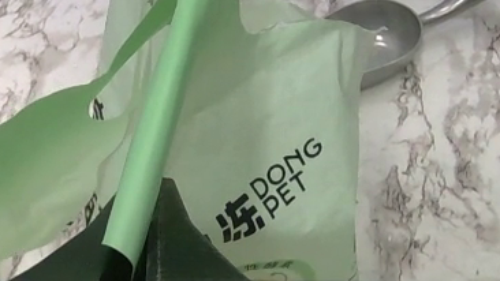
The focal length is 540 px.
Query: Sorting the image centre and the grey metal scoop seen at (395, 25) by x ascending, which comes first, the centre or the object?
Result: the centre
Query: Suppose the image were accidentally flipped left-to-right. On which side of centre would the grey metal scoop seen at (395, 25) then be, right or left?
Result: left
